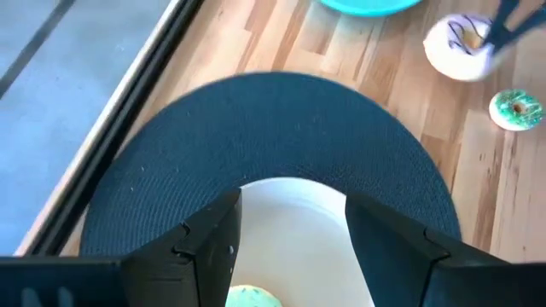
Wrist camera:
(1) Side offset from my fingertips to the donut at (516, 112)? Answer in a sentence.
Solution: The sideways correction needed to align the end effector with the donut at (516, 112) is 26.2 cm to the right.
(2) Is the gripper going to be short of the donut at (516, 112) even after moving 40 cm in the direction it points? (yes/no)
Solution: No.
